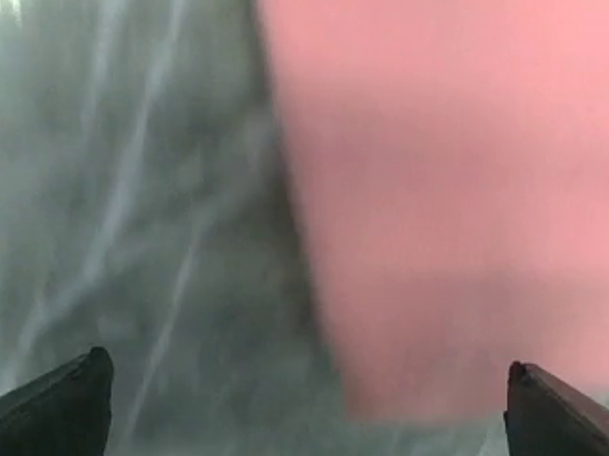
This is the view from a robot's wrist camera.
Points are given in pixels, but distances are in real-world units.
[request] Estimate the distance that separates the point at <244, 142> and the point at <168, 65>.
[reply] approximately 0.9 inches
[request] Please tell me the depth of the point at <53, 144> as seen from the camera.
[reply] approximately 6.4 inches
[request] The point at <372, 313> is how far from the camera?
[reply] approximately 7.7 inches
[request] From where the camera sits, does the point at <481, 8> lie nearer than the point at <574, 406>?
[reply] no
